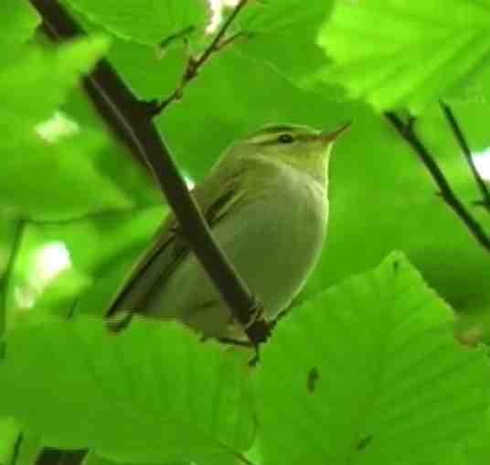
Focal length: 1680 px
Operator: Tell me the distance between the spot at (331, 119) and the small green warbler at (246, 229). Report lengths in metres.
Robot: About 0.124 metres apart.
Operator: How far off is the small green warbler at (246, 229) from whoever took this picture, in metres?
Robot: It's 0.518 metres away.
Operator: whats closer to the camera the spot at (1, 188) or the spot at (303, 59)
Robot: That would be the spot at (1, 188).
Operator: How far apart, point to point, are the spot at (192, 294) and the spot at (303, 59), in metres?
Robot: I'd say 0.190 metres.
